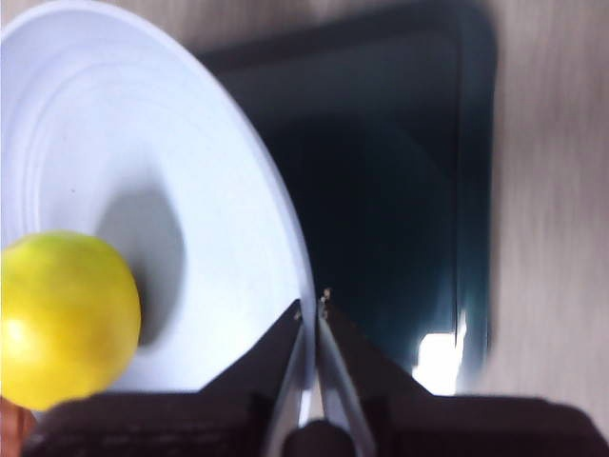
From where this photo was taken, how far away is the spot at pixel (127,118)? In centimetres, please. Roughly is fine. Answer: 17
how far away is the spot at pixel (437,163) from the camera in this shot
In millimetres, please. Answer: 178
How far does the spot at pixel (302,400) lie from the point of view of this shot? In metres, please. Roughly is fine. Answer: 0.12
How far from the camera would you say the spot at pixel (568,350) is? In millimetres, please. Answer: 163
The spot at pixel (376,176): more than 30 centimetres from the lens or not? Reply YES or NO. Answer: NO
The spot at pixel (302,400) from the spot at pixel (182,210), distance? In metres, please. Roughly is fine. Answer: 0.09
